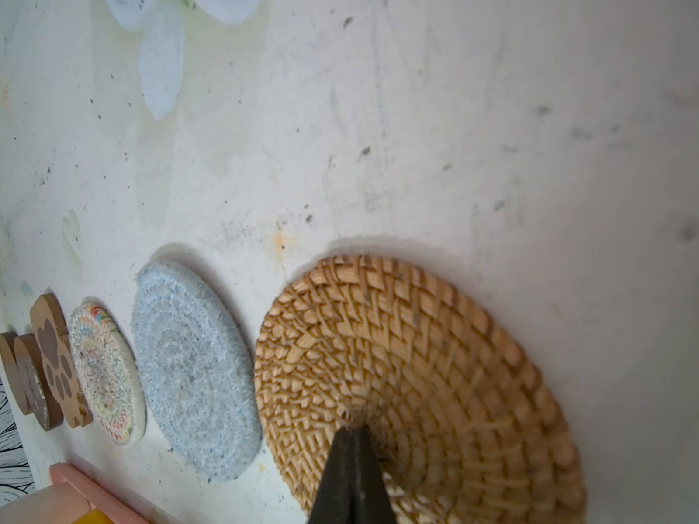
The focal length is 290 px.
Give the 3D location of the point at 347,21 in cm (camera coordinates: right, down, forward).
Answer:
(0.0, -5.9, 8.1)

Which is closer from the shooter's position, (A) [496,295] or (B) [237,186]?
(A) [496,295]

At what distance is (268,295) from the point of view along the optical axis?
0.11 meters

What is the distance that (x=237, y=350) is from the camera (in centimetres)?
12.0

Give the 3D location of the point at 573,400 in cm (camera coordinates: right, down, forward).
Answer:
(5.0, 2.9, 6.4)

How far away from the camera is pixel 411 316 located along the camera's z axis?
0.08 m

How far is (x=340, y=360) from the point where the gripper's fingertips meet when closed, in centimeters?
2.6

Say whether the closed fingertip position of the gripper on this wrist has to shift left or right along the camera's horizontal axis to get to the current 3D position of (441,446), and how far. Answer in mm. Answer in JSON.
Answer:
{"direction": "right", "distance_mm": 25}

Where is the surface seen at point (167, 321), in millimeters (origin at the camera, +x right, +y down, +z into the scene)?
(-92, 29, 148)

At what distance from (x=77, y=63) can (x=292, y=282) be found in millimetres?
182

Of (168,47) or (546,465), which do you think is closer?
(546,465)

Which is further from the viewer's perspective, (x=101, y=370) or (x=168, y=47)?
(x=101, y=370)

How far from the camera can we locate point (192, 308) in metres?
0.13

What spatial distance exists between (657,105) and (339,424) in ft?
0.34

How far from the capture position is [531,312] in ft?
0.22

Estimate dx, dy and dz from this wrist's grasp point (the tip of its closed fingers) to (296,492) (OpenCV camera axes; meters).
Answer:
(-0.020, 0.030, 0.021)

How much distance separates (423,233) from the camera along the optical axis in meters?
0.08

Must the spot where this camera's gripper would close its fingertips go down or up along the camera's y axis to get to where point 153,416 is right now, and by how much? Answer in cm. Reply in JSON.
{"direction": "down", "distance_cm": 3.3}

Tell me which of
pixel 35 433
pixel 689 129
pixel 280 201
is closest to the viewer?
pixel 689 129

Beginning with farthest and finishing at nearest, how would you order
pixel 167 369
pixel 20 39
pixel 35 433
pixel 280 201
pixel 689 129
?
pixel 35 433
pixel 20 39
pixel 167 369
pixel 280 201
pixel 689 129

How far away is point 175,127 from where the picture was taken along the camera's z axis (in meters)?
0.13

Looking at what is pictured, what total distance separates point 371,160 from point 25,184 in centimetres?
33.4

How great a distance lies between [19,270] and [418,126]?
0.45 m

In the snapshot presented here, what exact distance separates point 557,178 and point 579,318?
0.092 ft

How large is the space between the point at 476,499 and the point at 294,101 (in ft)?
0.38

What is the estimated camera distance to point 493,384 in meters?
0.07

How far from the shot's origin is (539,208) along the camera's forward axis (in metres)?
0.06
